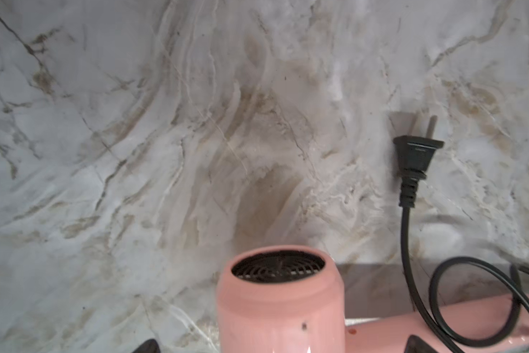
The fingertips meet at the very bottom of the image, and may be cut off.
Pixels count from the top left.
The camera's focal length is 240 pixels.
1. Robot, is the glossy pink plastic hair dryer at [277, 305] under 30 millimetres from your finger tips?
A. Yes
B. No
A.
